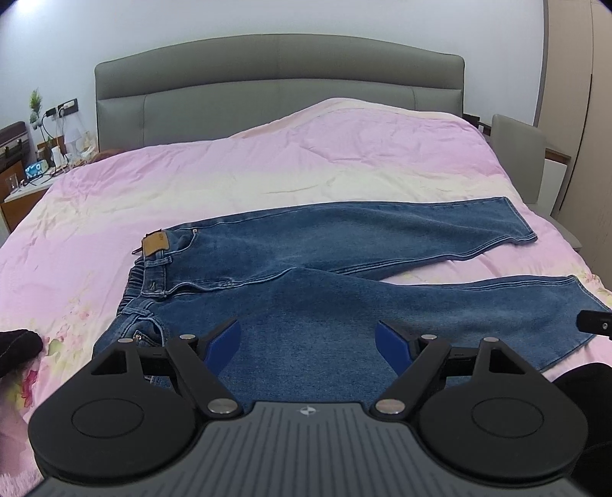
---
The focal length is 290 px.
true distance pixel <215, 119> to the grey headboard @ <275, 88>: 30.1cm
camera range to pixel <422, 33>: 111.1cm
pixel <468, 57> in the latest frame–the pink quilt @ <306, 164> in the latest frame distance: 135.6cm
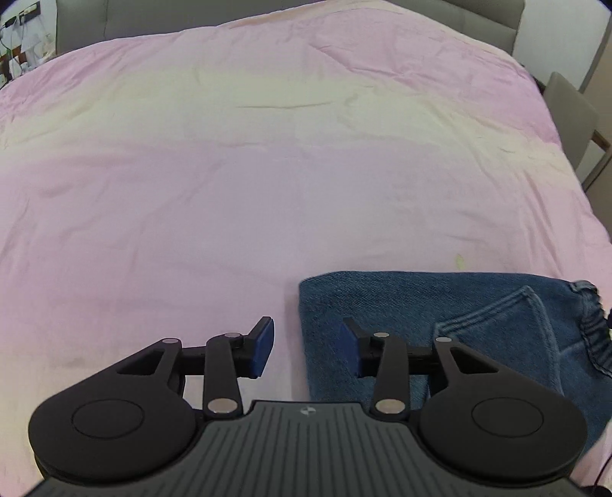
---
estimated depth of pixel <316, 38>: 55.8cm
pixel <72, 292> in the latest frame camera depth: 18.0cm
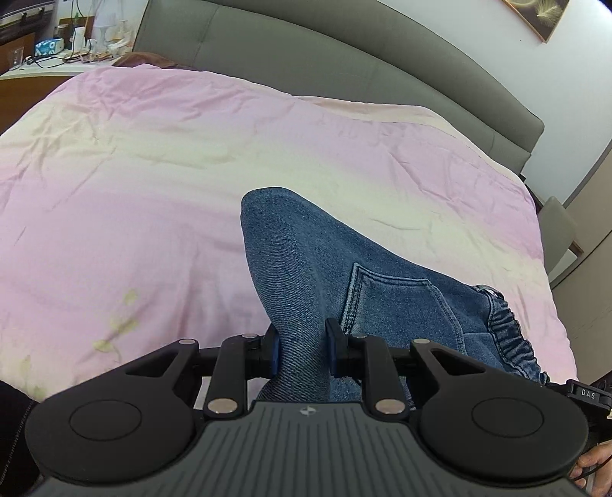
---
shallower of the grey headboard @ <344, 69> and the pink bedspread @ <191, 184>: the pink bedspread
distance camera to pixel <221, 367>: 7.7cm
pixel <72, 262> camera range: 16.6cm
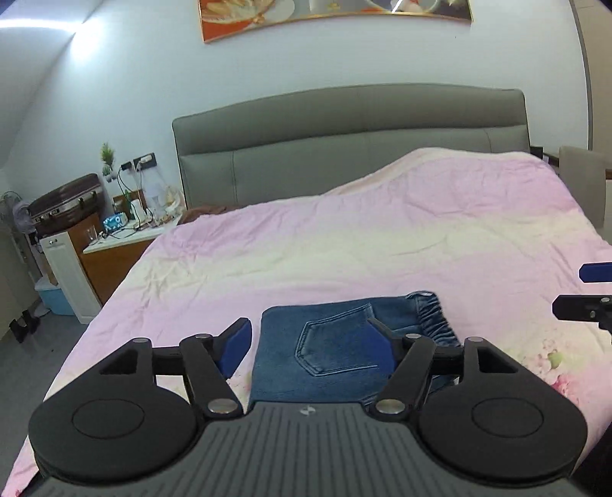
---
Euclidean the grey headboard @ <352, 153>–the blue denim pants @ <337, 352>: 93.2cm
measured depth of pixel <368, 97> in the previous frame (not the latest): 97.8cm
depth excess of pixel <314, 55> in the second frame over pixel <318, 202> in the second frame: 21.9cm
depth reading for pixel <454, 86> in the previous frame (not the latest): 90.1cm
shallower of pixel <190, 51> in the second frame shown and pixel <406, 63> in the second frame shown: pixel <190, 51> in the second frame shown
